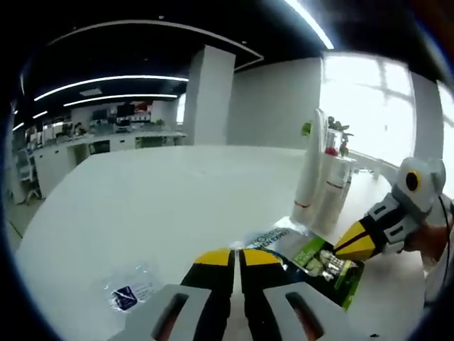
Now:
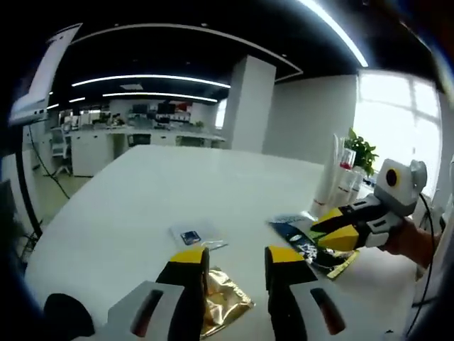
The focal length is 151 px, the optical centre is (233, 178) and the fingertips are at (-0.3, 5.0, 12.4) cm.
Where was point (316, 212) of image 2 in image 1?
[299, 217]
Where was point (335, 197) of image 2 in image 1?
[324, 196]
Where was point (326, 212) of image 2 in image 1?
[312, 215]
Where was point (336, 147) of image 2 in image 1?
[321, 128]
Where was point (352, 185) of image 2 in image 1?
[346, 178]
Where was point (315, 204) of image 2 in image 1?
[297, 208]
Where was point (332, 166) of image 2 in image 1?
[317, 154]
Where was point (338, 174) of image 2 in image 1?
[324, 164]
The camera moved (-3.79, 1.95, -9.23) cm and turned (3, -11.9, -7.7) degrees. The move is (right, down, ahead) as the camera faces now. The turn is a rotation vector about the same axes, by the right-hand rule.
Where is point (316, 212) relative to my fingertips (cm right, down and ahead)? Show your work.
Match in image 1: (299, 217)
Lens distortion: significant, but it mostly cancels in the depth
Corrected for the turn = (299, 217) rotated by (-3, 11.9, 7.7) degrees = (335, 243)
Disparity in y = 243 - 212 = 31 px
Pixels from centre = 243 - 178 = 65 px
Depth = (focal length × move down - pixels from centre × move ahead) / disparity = (151 × 1.95 - 65 × (-9.23)) / 31 = (294.45 - (-599.95)) / 31 = 894.4 / 31 = 28.9 cm
Right of the camera ≈ 18.1 cm
Down from the camera ≈ 7.2 cm
Offset = (right, down, depth) - fingertips = (18.1, 7.2, 28.9) - (-0.3, 5.0, 12.4) = (18.4, 2.2, 16.5) cm
Would the fingertips close on that exact spot? no
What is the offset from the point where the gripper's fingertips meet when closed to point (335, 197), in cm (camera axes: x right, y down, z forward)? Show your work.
Match in image 1: (324, 196)
Lens distortion: too large to triangulate
Depth by eye ≈ 25.5 cm
Right of the camera ≈ 20.8 cm
Down from the camera ≈ 3.9 cm
Offset = (right, down, depth) - fingertips = (20.8, 3.9, 25.5) - (-0.3, 5.0, 12.4) = (21.1, -1.1, 13.1) cm
Would the fingertips close on that exact spot? no
